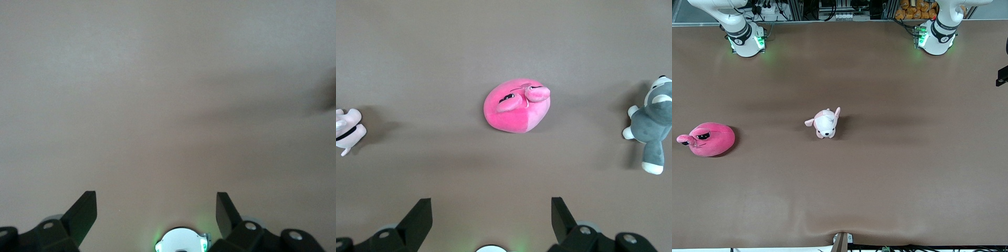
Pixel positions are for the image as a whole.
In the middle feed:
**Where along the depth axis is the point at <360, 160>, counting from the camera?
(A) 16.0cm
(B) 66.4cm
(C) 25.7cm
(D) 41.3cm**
B

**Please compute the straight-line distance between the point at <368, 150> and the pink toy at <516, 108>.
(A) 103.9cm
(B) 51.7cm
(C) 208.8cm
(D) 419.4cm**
B

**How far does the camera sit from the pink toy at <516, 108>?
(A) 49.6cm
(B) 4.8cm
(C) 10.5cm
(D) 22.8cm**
A

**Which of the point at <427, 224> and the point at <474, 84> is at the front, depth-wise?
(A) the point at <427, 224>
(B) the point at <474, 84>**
A

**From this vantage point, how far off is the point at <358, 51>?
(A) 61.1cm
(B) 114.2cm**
A

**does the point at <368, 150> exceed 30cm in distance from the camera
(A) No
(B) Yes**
B

